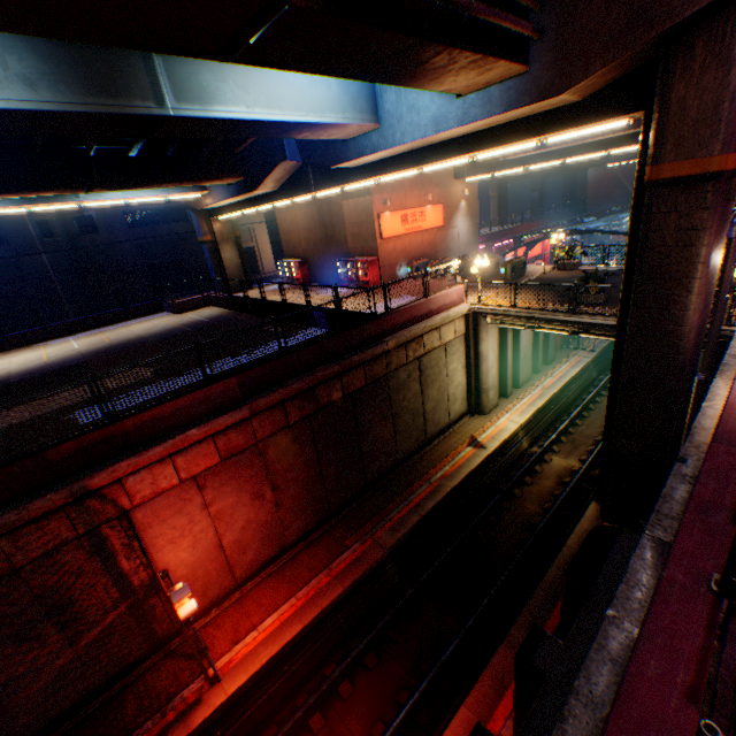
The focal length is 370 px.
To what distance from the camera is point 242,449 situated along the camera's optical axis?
37.7ft

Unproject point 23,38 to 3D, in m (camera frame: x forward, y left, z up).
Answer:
(7.14, 6.69, 6.40)

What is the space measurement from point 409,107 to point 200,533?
49.4 ft

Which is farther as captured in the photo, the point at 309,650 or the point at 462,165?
the point at 462,165

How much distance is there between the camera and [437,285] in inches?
926

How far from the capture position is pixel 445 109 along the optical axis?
11.3 m

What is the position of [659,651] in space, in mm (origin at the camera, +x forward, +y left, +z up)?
(3340, -2646, -2573)

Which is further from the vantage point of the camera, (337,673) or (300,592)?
(300,592)

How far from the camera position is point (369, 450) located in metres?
15.6

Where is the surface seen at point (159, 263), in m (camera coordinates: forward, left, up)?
(40.47, 22.95, 11.45)

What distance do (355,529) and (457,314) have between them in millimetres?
10568

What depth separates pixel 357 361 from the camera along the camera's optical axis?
13828 millimetres

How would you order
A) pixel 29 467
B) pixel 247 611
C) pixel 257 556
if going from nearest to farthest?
pixel 29 467, pixel 247 611, pixel 257 556

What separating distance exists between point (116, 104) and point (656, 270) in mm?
13570

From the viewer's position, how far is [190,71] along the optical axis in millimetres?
9078

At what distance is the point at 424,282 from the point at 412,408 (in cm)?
575

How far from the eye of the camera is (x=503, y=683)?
910cm

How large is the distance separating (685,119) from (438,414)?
1357 centimetres

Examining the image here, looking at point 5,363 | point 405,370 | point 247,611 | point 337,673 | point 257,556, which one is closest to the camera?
point 337,673

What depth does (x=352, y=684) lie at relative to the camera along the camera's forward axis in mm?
10523

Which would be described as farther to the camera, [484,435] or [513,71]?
[484,435]

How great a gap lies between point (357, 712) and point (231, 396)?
937 cm

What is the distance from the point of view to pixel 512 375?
73.5 ft
